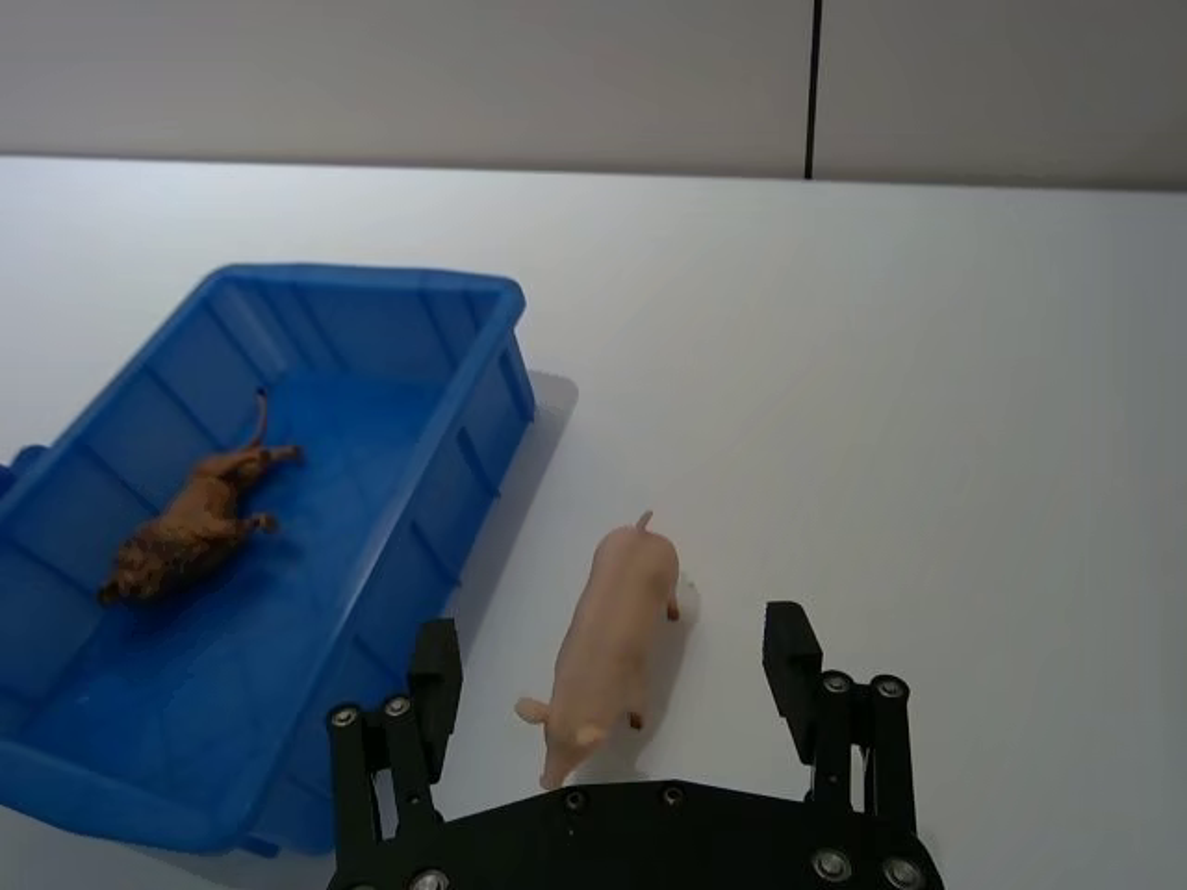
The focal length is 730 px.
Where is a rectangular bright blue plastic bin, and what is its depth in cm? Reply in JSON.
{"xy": [362, 280], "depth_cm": 35.1}
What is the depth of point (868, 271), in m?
0.397
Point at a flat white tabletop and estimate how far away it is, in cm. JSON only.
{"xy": [926, 371], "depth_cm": 34.6}
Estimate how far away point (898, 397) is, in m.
0.340
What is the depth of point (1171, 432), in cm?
30.1
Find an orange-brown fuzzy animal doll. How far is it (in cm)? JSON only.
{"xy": [184, 531], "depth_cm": 32.0}
